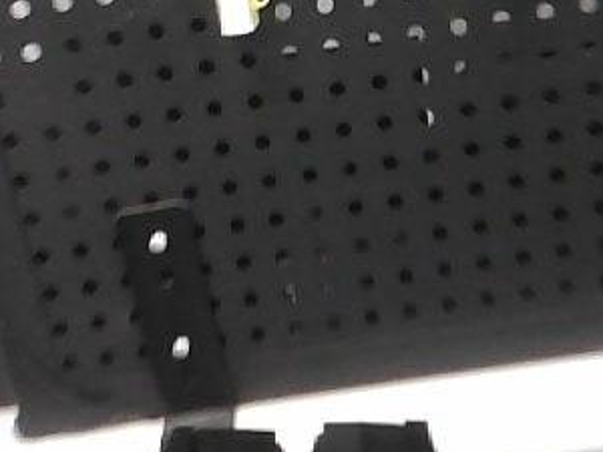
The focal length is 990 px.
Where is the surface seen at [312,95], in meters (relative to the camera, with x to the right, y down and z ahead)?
(0.004, -0.050, 0.379)

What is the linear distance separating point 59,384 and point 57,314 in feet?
0.10

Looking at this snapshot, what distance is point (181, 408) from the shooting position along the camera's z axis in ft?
1.36

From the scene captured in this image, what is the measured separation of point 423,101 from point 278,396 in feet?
0.45

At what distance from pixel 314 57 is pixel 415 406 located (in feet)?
0.49

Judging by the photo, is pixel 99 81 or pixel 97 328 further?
pixel 97 328

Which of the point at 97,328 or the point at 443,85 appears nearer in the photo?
the point at 443,85

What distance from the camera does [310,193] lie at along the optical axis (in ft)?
1.28

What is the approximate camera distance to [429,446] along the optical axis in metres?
0.11

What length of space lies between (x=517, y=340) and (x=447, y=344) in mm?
29

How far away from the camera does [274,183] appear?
15.48 inches

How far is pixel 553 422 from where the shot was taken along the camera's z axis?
397 mm

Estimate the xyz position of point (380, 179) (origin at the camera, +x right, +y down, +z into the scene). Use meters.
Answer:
(0.031, -0.018, 0.389)

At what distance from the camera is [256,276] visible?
0.40 m

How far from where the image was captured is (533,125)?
1.255 feet

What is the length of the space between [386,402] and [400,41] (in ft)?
0.49

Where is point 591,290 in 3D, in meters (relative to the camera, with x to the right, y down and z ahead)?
(0.118, 0.026, 0.404)

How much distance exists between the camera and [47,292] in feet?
1.33

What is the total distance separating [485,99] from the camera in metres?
0.38

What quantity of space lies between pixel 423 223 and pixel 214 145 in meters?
0.09

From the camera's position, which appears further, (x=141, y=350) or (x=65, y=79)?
(x=141, y=350)
